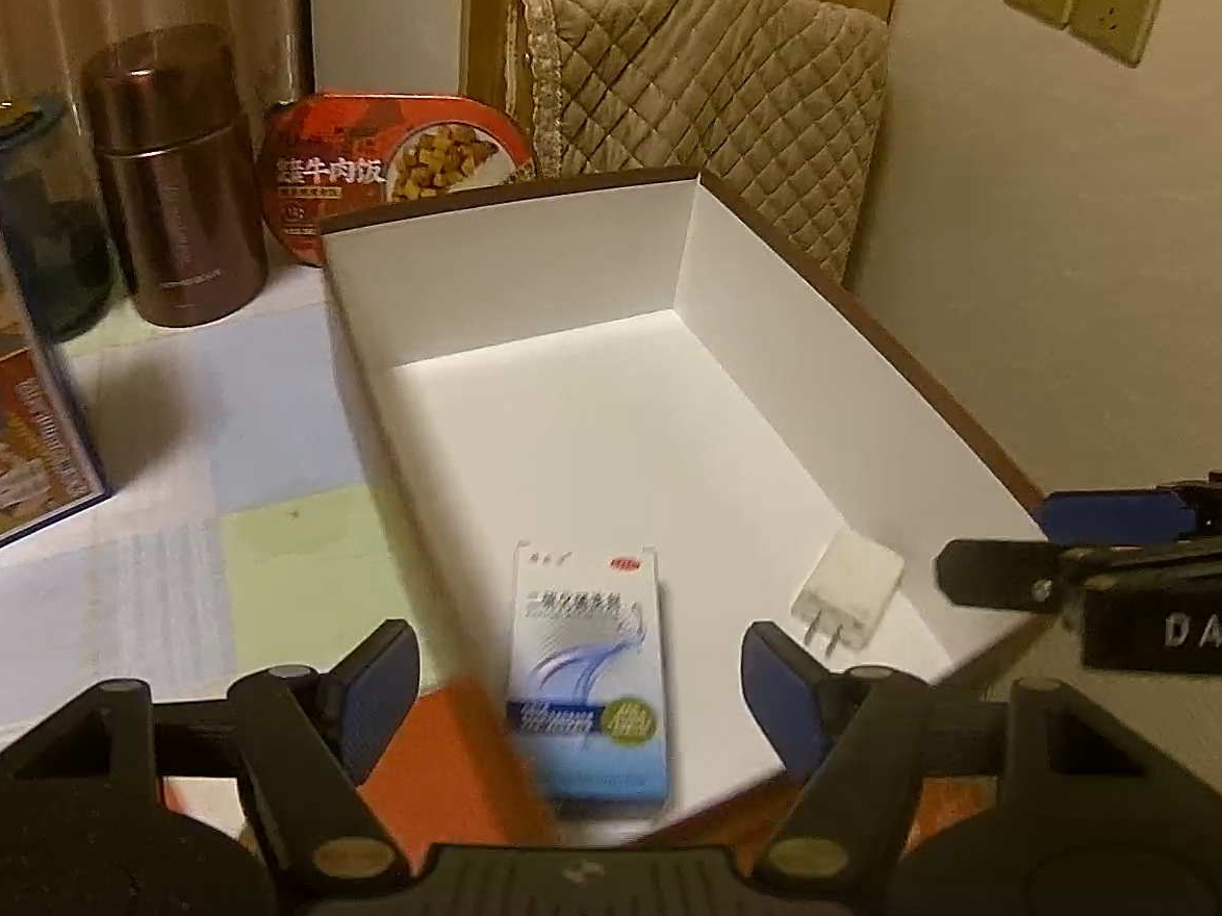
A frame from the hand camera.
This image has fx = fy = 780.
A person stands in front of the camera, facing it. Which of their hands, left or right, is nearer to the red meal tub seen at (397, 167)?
right
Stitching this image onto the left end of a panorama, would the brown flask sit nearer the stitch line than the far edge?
no
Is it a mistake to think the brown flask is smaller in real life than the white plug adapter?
yes
